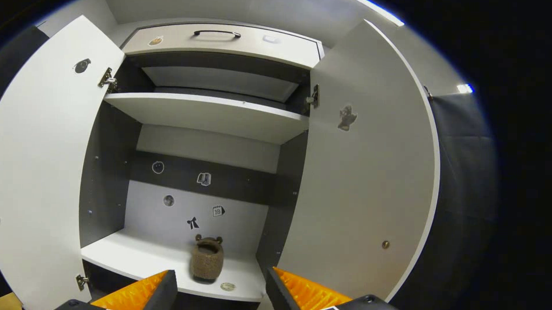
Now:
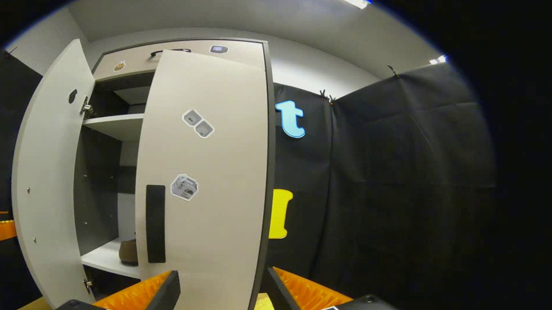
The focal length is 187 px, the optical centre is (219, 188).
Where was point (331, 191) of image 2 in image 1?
hidden
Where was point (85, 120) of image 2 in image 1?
[107, 94]
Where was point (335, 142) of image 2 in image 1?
hidden
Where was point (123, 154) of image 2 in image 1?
[141, 138]
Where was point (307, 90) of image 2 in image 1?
hidden
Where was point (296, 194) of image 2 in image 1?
hidden
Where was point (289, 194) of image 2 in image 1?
hidden
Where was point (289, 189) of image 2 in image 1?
hidden
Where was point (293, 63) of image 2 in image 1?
hidden
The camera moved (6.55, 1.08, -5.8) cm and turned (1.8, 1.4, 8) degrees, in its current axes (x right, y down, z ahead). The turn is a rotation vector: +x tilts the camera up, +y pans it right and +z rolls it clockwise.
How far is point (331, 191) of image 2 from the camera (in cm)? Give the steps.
Same point in image 1: hidden, so can't triangulate
Depth by eye ≈ 107.4 cm
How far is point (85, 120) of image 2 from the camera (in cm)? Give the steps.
Same point in image 1: (107, 94)
Lens distortion: too large to triangulate
Depth by eye ≈ 41.3 cm
